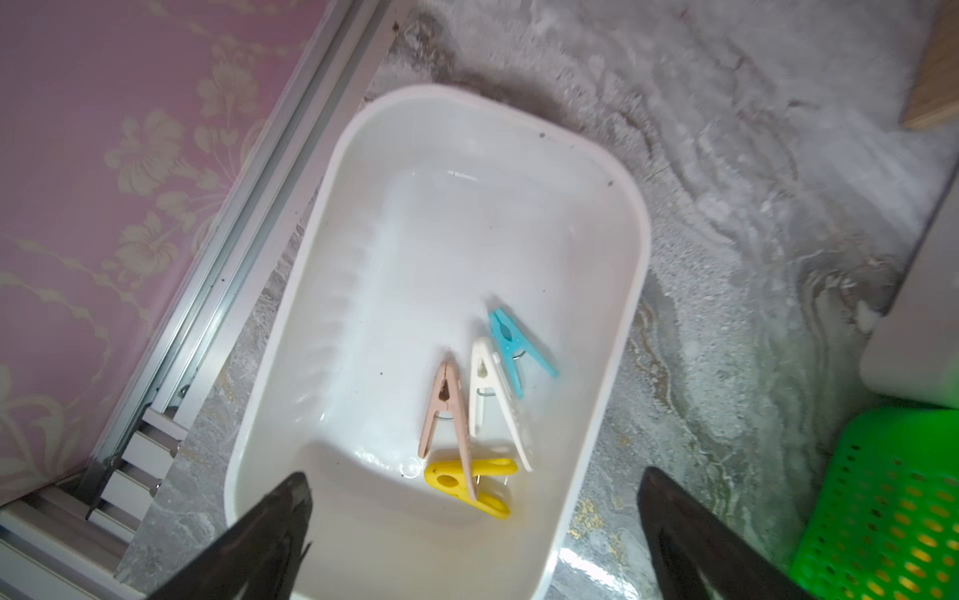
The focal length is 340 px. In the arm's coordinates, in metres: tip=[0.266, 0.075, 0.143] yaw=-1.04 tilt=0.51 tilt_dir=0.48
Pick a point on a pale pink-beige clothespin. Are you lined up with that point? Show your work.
Pale pink-beige clothespin: at (447, 392)
Going straight down, the gripper lands at: (470, 384)
Gap right in the picture ≈ -0.015 m
Gap up in the picture ≈ -0.005 m
Picture right, in the arm's axes = (cos(yaw), sin(yaw)) = (cos(-1.04), sin(-1.04)) = (0.506, -0.862)
Picture up, in the arm's axes = (-sin(yaw), cos(yaw)) = (0.862, 0.506)
Move = gap right × picture right + gap up × picture up = -0.015 × (0.506, -0.862) + (-0.005) × (0.862, 0.506) = (-0.012, 0.010) m
New position = tip + move = (0.266, 0.075) + (-0.012, 0.010) = (0.254, 0.085) m
Length of the move = √((-0.012)² + 0.010²) = 0.016 m
Lined up (within 0.02 m)? 0.016 < 0.02, so yes
